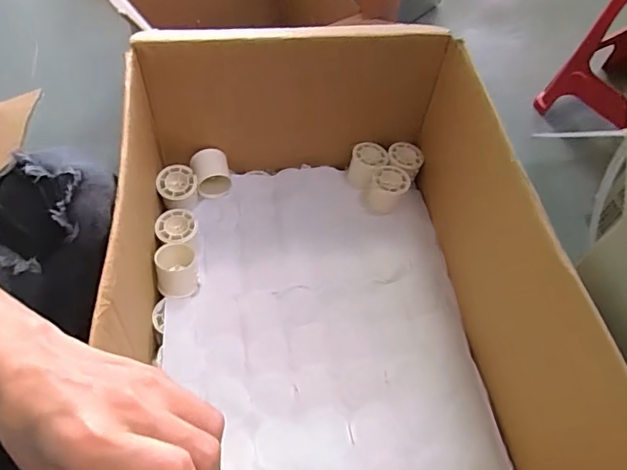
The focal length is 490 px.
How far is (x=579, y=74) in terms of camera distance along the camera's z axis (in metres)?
1.136

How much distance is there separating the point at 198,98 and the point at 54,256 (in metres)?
0.324

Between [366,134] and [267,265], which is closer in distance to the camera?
[267,265]

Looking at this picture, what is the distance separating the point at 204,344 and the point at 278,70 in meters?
0.366

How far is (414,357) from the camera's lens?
0.608 metres

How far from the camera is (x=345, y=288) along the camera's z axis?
25.91 inches

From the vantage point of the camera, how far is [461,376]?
60.5cm

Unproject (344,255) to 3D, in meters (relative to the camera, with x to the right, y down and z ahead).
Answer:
(0.044, 0.029, 0.691)

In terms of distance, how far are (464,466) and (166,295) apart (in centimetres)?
40.8

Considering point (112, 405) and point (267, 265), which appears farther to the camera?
point (267, 265)

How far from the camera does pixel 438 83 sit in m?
0.673

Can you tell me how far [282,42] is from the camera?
607 millimetres

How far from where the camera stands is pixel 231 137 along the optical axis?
721 mm

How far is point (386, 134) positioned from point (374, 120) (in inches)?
1.36

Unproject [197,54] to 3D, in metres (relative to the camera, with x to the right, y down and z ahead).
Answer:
(-0.143, -0.223, 0.602)

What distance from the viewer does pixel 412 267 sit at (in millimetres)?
688

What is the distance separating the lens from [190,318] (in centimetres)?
61.5

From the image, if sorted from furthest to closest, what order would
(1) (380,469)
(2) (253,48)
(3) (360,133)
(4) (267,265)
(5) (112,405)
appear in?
(3) (360,133) → (4) (267,265) → (2) (253,48) → (1) (380,469) → (5) (112,405)

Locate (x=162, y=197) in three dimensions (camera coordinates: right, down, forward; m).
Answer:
(-0.209, -0.052, 0.672)

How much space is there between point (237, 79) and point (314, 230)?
235mm

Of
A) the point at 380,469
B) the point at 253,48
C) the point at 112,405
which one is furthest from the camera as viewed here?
the point at 253,48

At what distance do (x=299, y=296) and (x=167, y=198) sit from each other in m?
0.228

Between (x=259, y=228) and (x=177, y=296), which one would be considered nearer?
(x=177, y=296)
